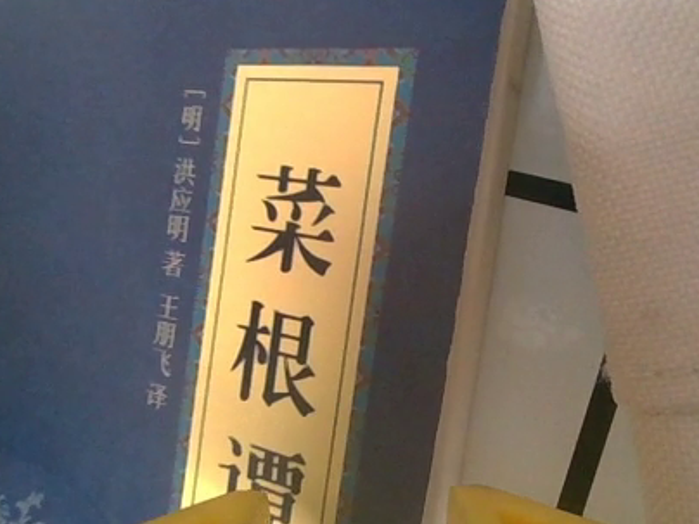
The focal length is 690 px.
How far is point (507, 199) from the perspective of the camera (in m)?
0.11

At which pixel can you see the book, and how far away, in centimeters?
(137, 248), 12.2 centimeters

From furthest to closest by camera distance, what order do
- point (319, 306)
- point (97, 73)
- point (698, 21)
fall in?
point (97, 73) → point (319, 306) → point (698, 21)

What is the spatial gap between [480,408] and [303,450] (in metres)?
0.03

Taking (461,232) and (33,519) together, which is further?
(33,519)

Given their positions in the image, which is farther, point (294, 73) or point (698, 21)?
point (294, 73)

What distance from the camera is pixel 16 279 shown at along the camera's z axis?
135 mm

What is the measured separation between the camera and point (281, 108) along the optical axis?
109 mm

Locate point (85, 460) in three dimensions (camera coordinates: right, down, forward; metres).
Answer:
(-0.050, 0.038, 0.127)

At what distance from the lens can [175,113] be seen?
0.389 ft

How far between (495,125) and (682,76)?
0.03 m

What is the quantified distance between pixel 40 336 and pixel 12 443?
0.078 ft

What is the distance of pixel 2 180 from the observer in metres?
0.14

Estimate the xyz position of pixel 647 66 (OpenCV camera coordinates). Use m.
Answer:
(0.035, -0.023, 0.081)

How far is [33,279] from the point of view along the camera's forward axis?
0.437ft

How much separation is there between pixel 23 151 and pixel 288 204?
0.06 metres

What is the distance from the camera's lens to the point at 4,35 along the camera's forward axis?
13.7cm

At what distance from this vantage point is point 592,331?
0.10m
